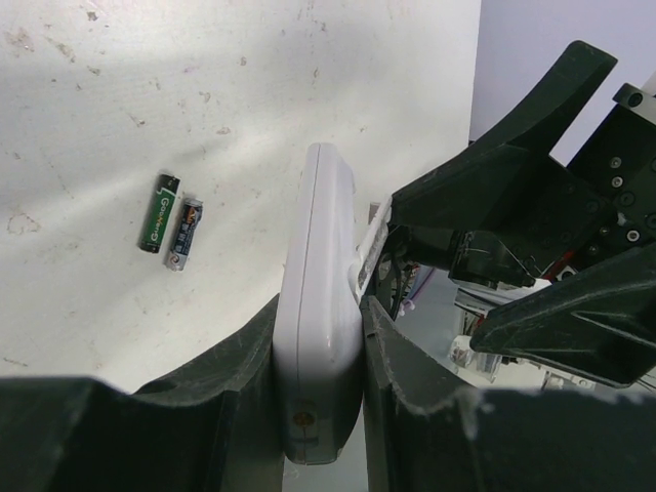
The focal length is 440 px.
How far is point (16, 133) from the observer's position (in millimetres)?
184

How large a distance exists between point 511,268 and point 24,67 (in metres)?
0.439

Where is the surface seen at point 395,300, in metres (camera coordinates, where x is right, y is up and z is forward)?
(0.087, -0.071, 0.568)

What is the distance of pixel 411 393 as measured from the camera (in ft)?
0.231

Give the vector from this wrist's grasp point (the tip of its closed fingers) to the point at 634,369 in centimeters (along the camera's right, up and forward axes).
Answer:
(12.2, -3.1, 2.1)

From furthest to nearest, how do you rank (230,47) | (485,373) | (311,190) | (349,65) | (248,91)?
(485,373), (349,65), (248,91), (230,47), (311,190)

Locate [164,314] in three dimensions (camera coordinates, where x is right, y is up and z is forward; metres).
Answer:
(-0.098, -0.041, 0.269)

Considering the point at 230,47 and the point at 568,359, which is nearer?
the point at 568,359

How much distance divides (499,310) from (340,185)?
0.072 meters

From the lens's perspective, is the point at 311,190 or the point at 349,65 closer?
the point at 311,190

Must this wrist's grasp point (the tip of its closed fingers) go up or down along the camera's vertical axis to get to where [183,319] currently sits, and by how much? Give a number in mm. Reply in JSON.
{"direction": "down", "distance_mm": 28}

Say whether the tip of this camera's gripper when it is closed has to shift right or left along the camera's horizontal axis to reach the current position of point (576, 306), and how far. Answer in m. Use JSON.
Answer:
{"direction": "right", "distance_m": 0.087}

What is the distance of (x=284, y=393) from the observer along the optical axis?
0.100 m

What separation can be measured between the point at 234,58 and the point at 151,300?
15.2 cm

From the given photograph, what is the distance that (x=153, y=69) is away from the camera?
0.228m

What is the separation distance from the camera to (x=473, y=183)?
0.205 m

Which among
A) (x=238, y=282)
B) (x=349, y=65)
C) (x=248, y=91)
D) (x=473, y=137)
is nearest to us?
(x=248, y=91)

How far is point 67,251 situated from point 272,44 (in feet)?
0.590

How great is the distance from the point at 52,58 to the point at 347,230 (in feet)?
0.488

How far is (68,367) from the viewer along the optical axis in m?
0.225

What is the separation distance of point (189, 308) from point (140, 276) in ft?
0.147

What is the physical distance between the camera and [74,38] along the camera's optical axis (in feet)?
0.636

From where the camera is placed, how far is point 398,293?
1.869ft

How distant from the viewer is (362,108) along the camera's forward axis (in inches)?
16.05

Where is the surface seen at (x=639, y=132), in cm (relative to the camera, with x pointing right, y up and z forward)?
(14.0, 5.1, 19.4)

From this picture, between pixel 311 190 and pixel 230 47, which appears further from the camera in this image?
pixel 230 47

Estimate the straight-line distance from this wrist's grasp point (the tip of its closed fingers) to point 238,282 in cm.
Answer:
18.2
